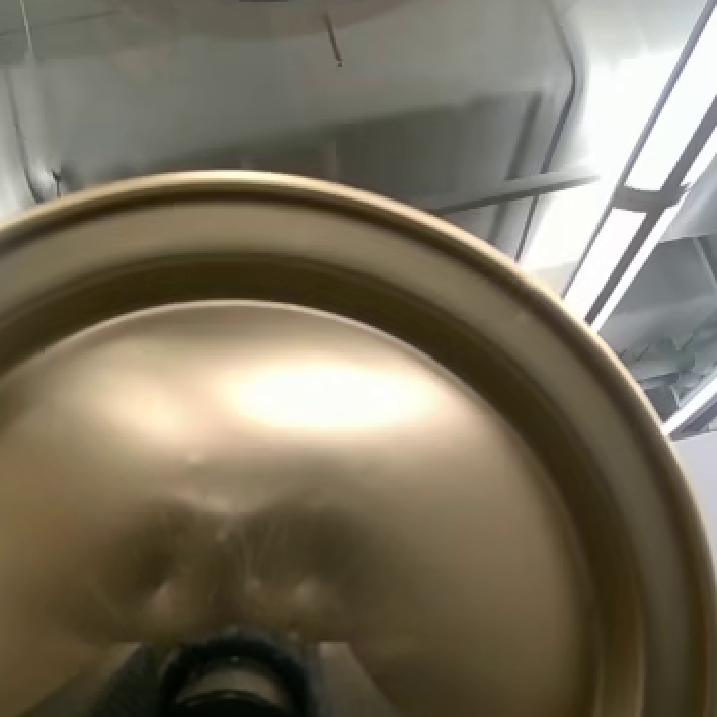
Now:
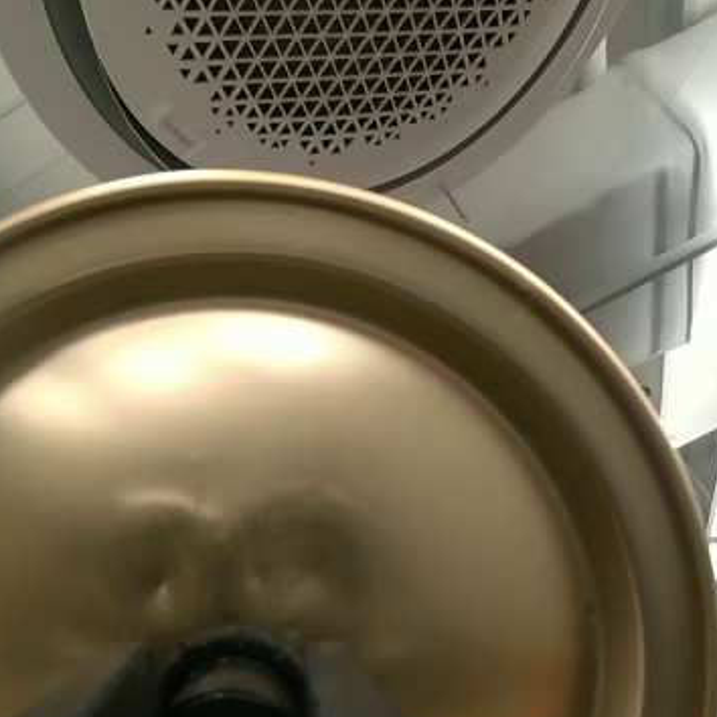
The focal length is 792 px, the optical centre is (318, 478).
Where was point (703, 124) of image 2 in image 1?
[587, 58]
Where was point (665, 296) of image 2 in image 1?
[504, 223]
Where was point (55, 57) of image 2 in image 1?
out of view
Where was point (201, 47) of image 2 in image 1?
out of view
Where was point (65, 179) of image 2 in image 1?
out of view
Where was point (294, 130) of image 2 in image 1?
out of view
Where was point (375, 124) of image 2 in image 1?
out of view
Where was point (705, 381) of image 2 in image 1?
hidden
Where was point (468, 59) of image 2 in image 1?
out of view
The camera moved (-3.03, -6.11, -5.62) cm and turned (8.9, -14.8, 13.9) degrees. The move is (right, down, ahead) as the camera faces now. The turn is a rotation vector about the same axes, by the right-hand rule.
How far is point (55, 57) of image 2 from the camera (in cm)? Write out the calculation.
Same point in image 1: out of view, so can't triangulate
Depth by eye ≈ 106.4 cm
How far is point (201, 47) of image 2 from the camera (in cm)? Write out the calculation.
Same point in image 1: out of view, so can't triangulate
Depth by eye ≈ 114.4 cm
